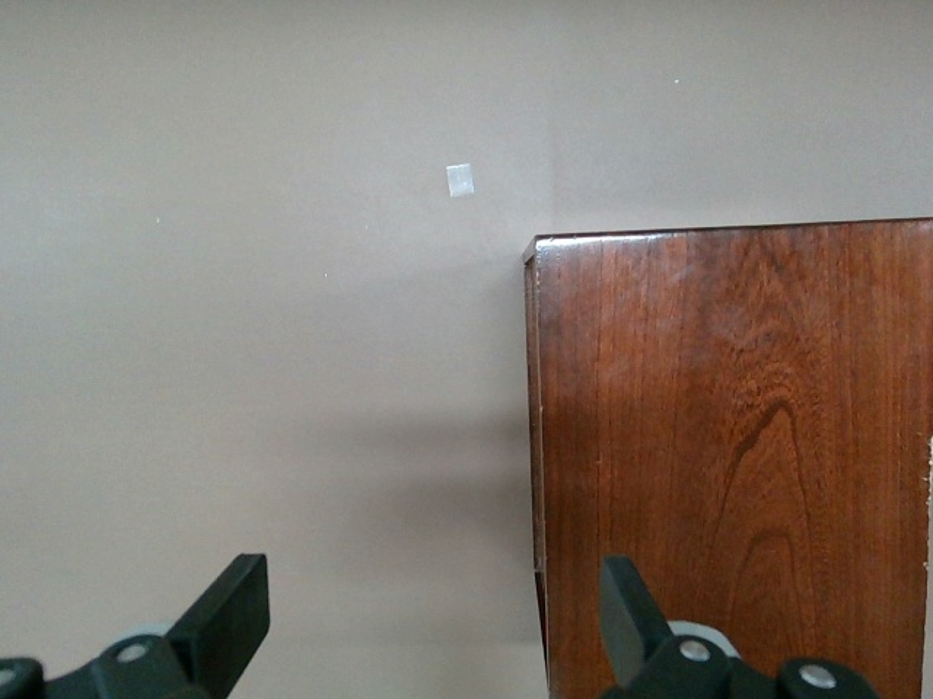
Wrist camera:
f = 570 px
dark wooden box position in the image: x=729, y=439
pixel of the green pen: not in the image
